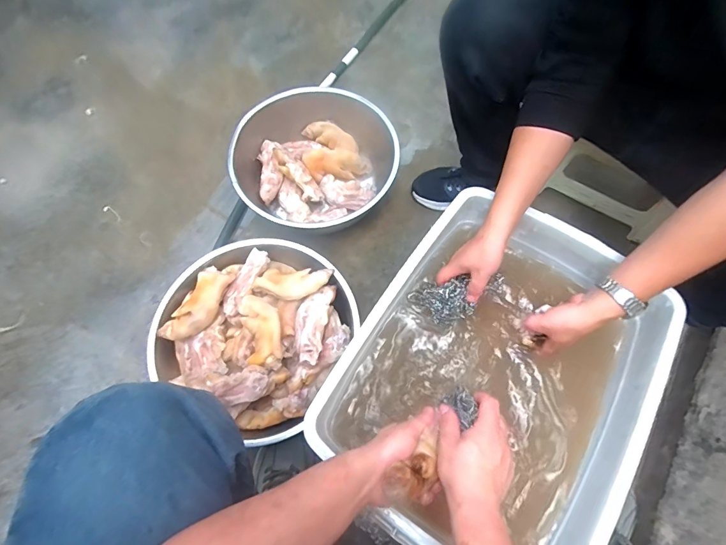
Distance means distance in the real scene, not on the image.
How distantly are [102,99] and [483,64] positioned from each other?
1.103 m

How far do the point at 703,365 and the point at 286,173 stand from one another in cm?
97.2

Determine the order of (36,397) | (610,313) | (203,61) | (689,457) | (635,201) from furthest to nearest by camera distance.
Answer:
(203,61) > (635,201) > (36,397) > (689,457) > (610,313)

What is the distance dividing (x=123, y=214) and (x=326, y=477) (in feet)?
2.857

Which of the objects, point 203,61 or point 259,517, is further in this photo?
point 203,61

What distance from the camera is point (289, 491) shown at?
15.23 inches

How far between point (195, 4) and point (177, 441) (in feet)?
4.420

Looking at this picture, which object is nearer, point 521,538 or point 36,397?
point 521,538

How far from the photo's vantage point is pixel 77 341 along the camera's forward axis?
86.7cm

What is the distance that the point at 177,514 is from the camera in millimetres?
349

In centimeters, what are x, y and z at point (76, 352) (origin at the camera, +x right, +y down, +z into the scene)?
(-62.2, 17.4, 85.5)

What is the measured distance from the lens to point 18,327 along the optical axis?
87.7 cm

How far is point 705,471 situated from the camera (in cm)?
68.8

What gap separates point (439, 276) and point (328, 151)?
507mm

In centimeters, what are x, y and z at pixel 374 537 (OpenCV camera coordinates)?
(2.2, 48.7, 72.4)

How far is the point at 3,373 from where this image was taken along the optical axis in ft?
2.764

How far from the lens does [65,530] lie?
0.314 m

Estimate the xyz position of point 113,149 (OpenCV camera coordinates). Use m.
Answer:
(-0.661, -0.327, 1.042)

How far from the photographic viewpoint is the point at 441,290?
655 millimetres

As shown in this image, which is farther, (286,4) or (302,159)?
(286,4)

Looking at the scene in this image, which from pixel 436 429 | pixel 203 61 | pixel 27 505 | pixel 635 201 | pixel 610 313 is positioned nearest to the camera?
pixel 27 505

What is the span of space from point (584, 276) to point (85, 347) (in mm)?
1017

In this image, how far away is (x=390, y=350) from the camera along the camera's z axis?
26.31 inches
